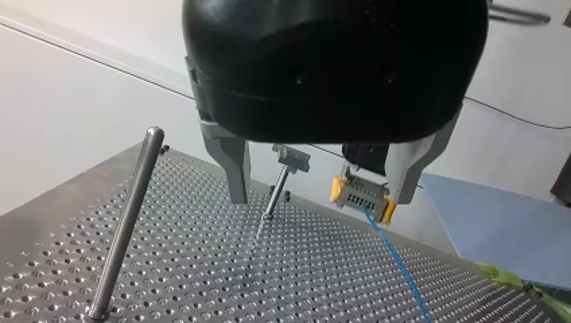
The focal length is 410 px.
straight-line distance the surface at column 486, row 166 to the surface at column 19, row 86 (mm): 1521
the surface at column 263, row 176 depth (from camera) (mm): 1246
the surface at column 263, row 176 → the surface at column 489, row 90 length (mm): 816
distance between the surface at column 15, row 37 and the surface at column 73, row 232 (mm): 1023
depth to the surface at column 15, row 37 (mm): 1144
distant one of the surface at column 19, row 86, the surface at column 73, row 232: surface at column 19, row 86
